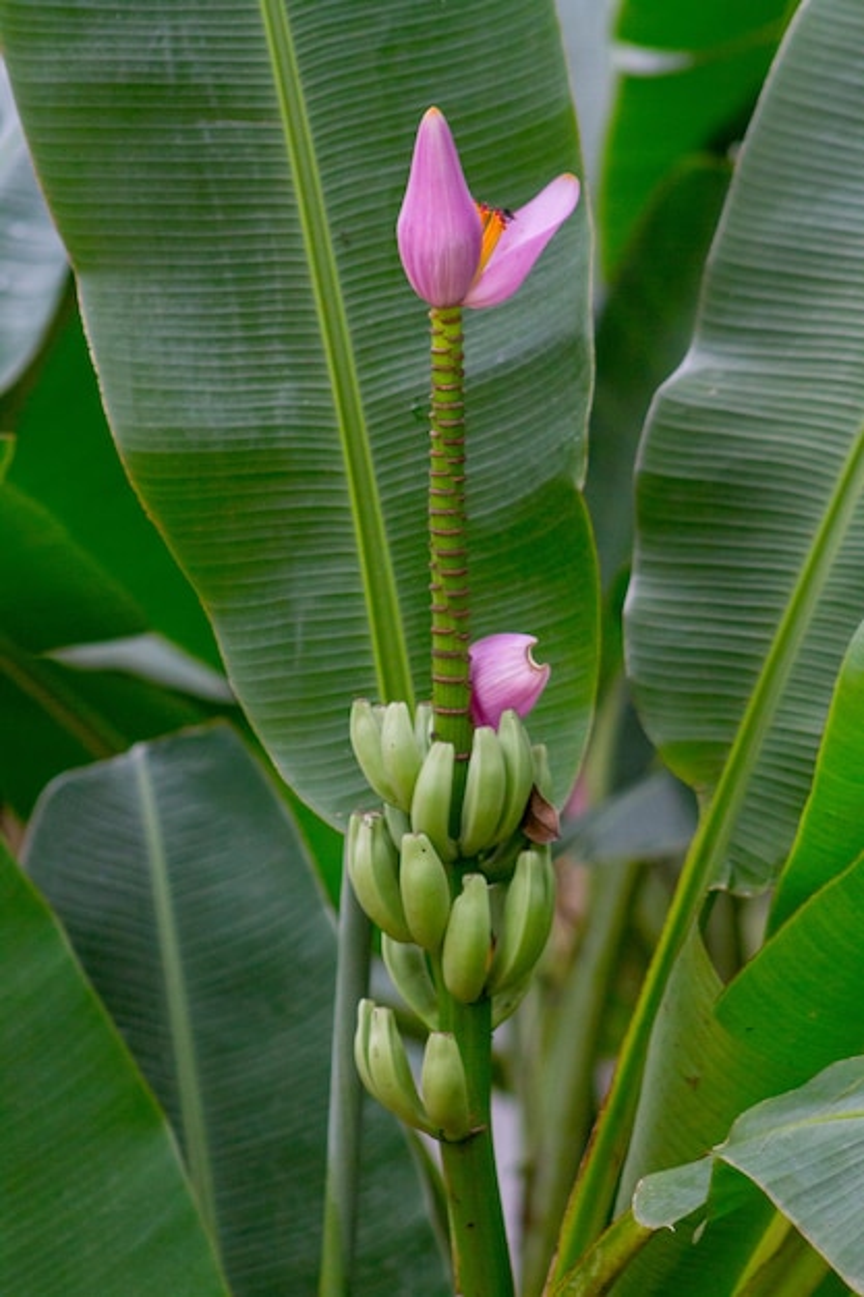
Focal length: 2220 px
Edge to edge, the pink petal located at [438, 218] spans 3.7 cm.
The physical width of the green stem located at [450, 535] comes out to 1.5 cm.
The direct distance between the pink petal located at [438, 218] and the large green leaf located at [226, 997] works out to 60.4 cm.
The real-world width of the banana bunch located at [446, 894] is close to 9.6 cm.
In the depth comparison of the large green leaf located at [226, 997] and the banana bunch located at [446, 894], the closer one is the banana bunch.
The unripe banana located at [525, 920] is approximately 2.3 cm in width.
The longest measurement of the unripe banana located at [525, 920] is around 7.0 cm.
